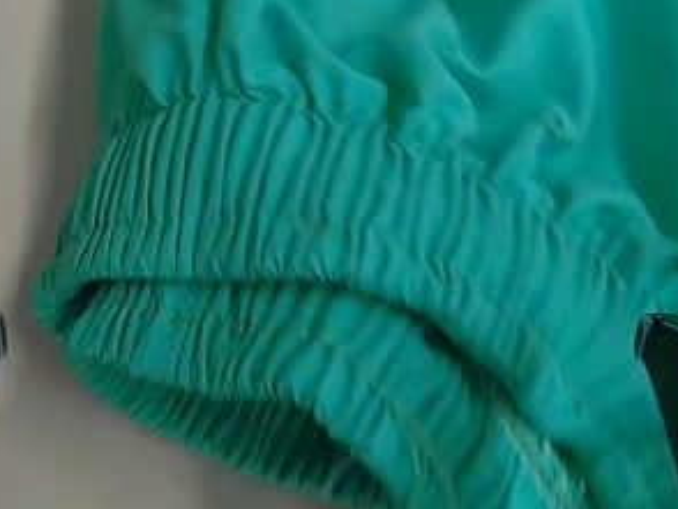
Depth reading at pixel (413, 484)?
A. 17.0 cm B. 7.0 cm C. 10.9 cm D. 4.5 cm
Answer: C
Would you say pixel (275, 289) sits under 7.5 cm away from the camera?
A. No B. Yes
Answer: A
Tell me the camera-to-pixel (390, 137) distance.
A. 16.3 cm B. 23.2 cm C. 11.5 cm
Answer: C
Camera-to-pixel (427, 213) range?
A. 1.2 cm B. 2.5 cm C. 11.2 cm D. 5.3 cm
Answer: C
